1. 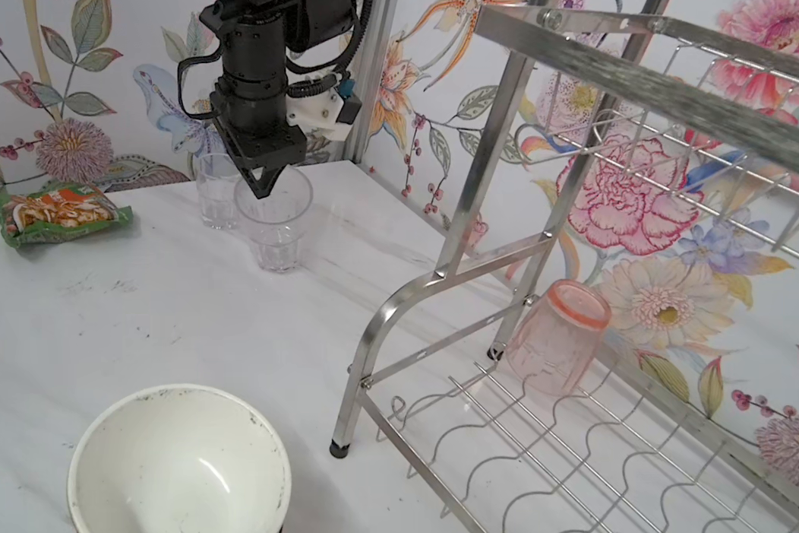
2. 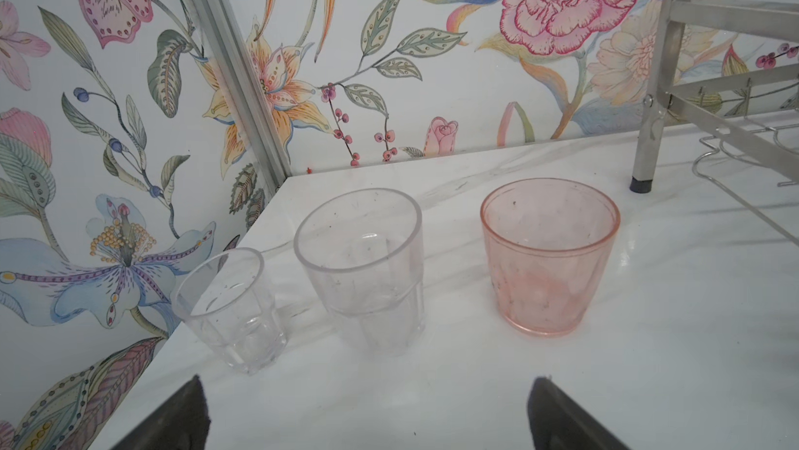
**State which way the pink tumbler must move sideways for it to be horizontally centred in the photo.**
Left

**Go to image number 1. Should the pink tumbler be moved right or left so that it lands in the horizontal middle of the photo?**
Left

